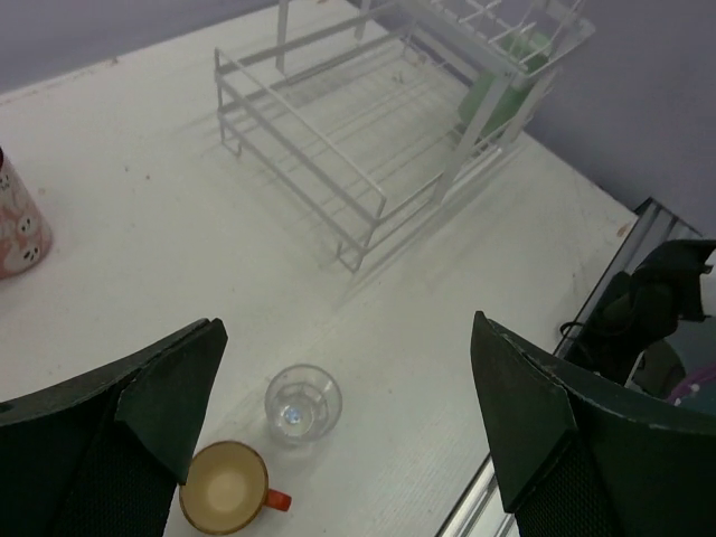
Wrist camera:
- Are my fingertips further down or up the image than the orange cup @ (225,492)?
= Up
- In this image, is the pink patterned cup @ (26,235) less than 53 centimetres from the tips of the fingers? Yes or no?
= Yes
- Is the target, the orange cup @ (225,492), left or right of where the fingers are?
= left
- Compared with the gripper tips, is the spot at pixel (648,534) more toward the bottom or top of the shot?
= Bottom
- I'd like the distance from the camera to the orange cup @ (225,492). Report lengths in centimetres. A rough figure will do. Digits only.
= 33
